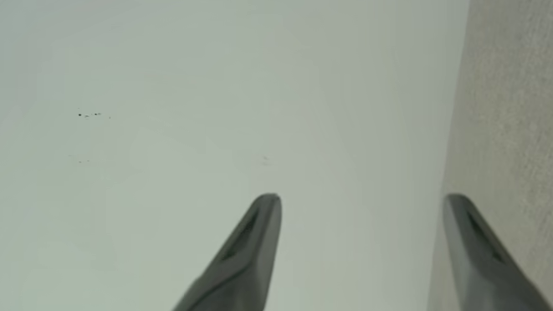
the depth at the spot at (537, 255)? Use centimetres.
The camera sees the spot at (537, 255) at a depth of 22 cm.
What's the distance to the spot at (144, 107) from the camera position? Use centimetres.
The range from the camera to the spot at (144, 107) is 68 cm.
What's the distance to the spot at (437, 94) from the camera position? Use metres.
The depth of the spot at (437, 94) is 0.60 m.
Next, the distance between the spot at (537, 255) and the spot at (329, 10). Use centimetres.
Measured point to point, the spot at (537, 255) and the spot at (329, 10) are 44 cm apart.
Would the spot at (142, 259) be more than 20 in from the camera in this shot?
Yes
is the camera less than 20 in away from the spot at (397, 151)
No
